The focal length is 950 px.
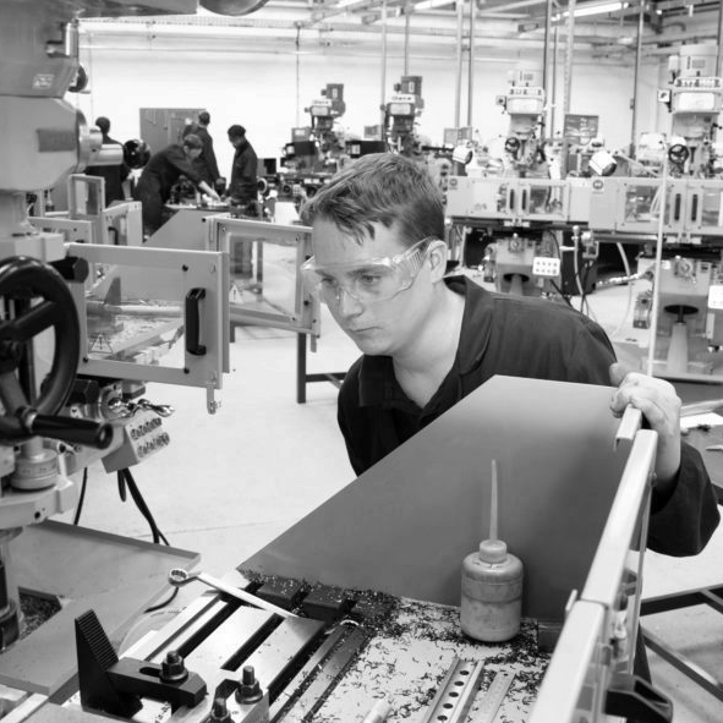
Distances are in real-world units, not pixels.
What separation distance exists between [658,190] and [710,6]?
6.75m

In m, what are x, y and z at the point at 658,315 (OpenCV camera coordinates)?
(1.57, -0.24, 5.04)

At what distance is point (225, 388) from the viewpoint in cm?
493

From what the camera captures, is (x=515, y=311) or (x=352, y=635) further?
(x=515, y=311)

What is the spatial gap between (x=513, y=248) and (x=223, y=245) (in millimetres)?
3220

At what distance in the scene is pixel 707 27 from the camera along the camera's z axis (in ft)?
35.3

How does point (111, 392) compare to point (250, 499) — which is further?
point (250, 499)

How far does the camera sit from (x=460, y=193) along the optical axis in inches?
214

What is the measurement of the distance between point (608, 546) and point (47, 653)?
1700 millimetres

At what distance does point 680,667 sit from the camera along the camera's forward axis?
2.36 m

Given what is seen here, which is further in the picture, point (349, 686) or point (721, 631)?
point (721, 631)

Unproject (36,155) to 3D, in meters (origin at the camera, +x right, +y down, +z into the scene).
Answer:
(-0.29, -0.18, 0.83)

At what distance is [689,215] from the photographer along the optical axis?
453cm

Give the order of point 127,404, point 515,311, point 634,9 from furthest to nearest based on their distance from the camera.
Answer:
point 634,9, point 127,404, point 515,311

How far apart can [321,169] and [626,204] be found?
3873 mm

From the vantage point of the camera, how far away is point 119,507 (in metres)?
3.48

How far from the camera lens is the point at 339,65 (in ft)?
38.5

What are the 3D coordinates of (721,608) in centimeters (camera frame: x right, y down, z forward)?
(98, 67, 258)

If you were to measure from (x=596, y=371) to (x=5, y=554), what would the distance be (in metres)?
0.96

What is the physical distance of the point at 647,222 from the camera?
4.88m

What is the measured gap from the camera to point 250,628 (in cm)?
117

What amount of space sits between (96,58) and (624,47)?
6603mm

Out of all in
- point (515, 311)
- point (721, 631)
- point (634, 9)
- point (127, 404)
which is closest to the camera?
point (515, 311)
